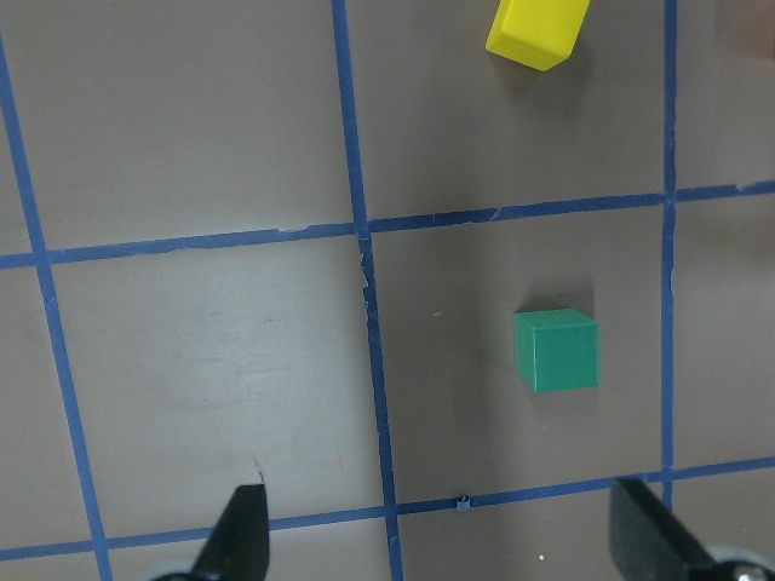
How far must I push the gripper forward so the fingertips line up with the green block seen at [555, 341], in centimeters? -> Around 24.3 cm forward.
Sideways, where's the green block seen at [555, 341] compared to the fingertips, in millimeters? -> Best guess: 103 mm right.
